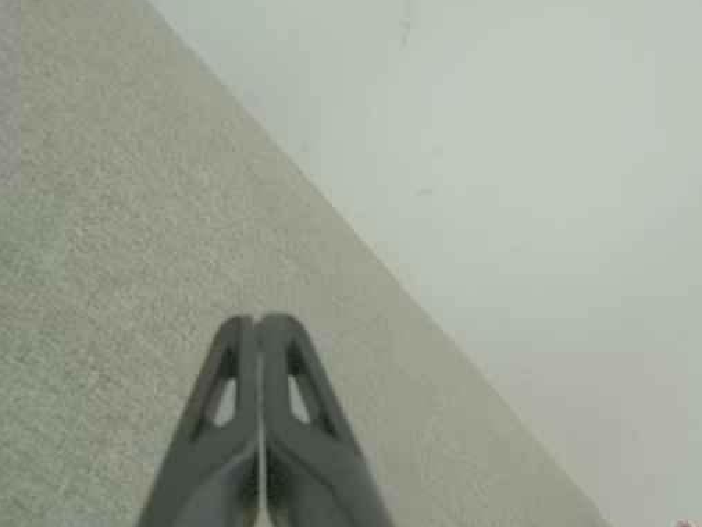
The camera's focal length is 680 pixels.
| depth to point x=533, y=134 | 684 mm |
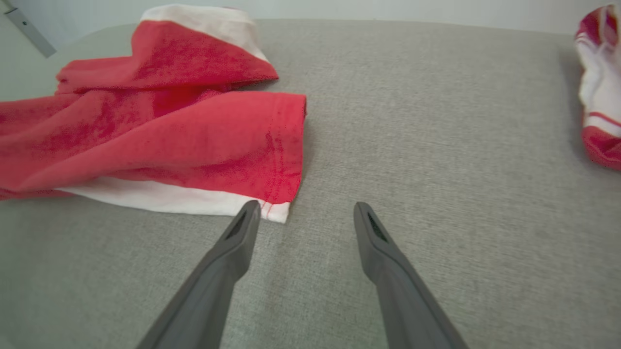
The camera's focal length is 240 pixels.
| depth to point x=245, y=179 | 158 mm |
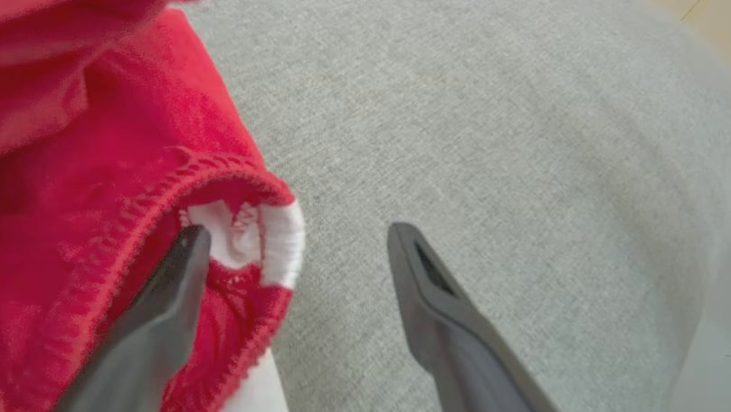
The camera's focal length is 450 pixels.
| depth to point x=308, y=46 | 203 mm |
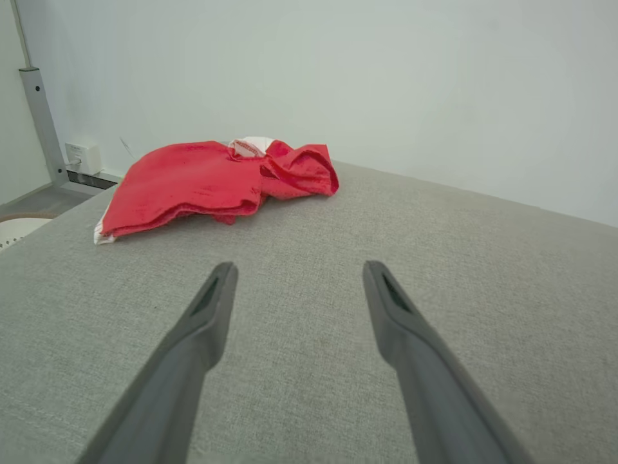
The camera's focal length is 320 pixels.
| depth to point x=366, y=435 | 170 mm |
